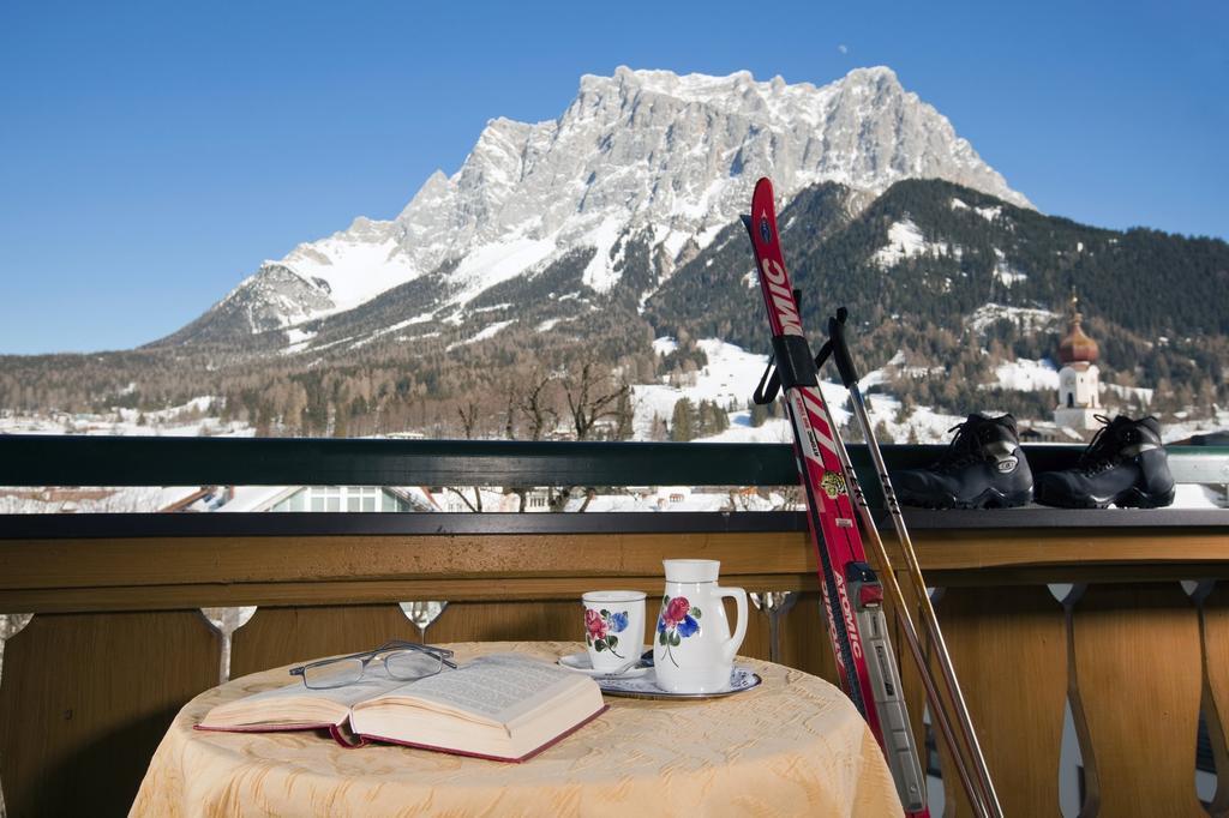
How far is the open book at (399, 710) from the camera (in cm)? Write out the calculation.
Edges: (239, 697), (595, 715)
Actual size ~ 25.1 cm
Apparent size = sqrt((595 - 239)**2 + (715 - 697)**2) = 356 px
Focal length ~ 960 px
Depth = focal length * actual size / apparent size = 960 * 25.1 / 356 = 67.7 cm
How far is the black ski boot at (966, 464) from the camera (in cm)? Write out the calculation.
Edges: (893, 479), (1033, 479)
Actual size ~ 21.9 cm
Apparent size = 1033 - 893 = 140 px
Depth = focal length * actual size / apparent size = 960 * 21.9 / 140 = 150.2 cm
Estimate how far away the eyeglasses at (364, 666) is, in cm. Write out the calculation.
Edges: (290, 672), (454, 658)
Actual size ~ 14.5 cm
Apparent size = sqrt((454 - 290)**2 + (672 - 658)**2) = 165 px
Depth = focal length * actual size / apparent size = 960 * 14.5 / 165 = 84.4 cm
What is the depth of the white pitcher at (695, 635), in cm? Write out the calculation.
Edges: (708, 559), (690, 694)
Actual size ~ 11.7 cm
Apparent size = sqrt((708 - 690)**2 + (694 - 559)**2) = 136 px
Depth = focal length * actual size / apparent size = 960 * 11.7 / 136 = 82.6 cm
